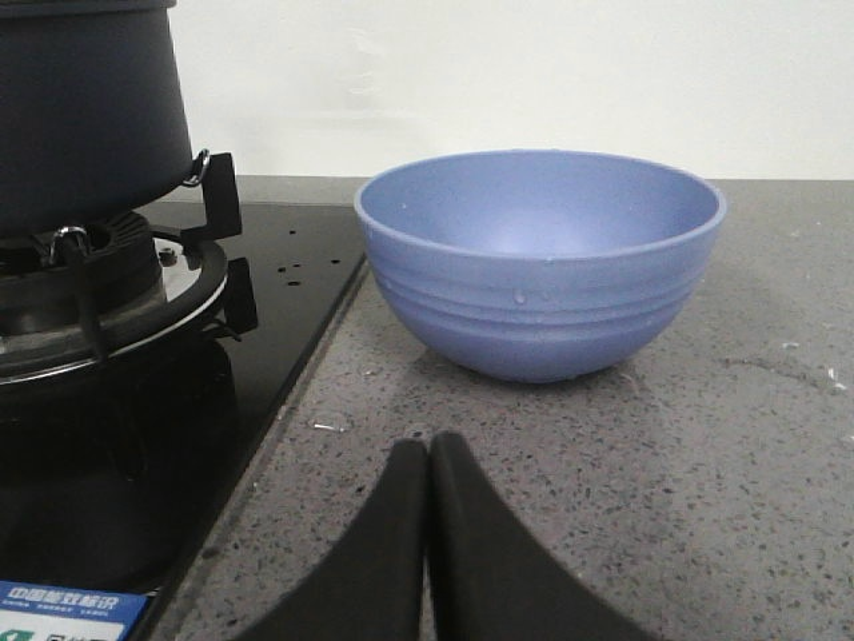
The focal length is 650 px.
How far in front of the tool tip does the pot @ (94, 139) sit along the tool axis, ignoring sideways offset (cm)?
17.4 cm more.

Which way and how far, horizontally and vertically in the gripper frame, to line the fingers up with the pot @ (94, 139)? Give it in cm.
You'd move 13.4 cm left and 4.1 cm up.

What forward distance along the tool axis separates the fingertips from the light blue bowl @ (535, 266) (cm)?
10.1 cm along the approach axis.

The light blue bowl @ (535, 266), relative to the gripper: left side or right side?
I'm going with right.

